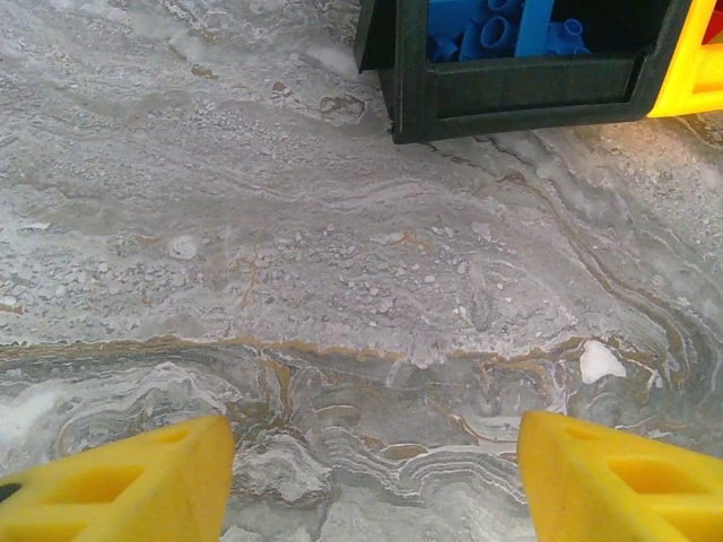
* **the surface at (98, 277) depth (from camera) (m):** 0.16
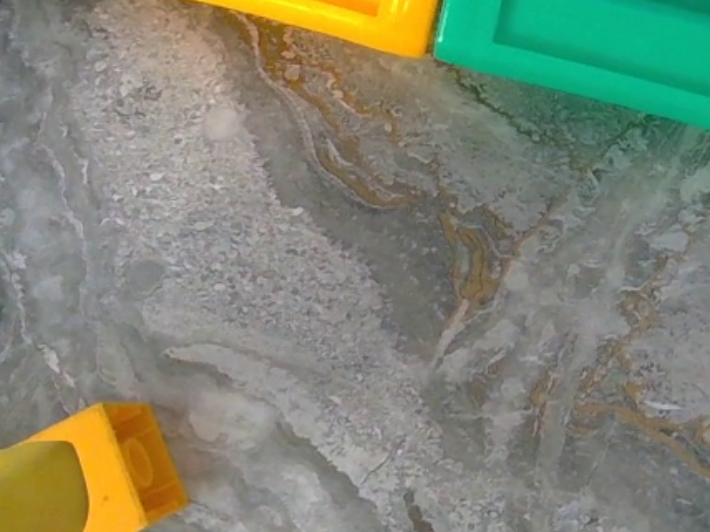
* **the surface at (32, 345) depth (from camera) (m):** 0.20
